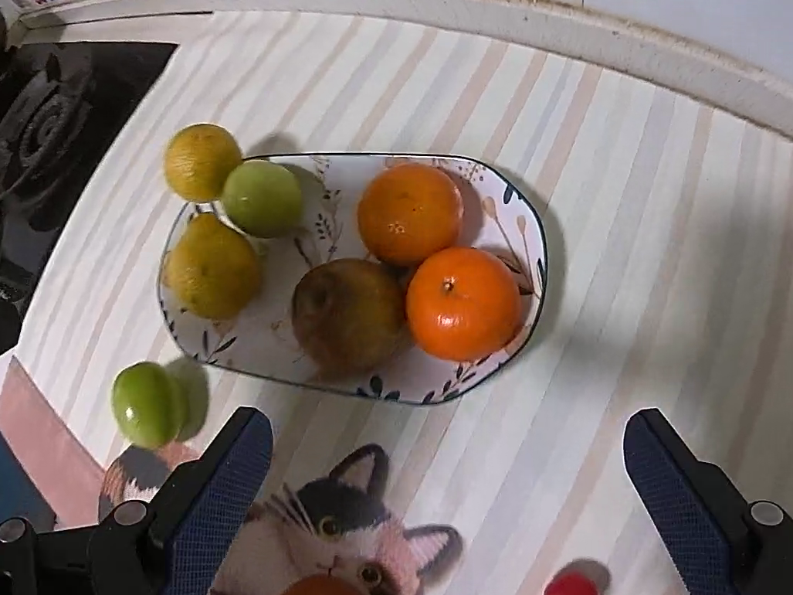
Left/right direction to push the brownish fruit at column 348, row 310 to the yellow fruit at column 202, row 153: left.
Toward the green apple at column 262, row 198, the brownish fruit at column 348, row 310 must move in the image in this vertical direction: up.
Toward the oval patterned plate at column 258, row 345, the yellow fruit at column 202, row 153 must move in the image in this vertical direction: down.
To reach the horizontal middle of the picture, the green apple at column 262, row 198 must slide right.
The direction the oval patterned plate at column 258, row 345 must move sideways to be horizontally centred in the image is right.
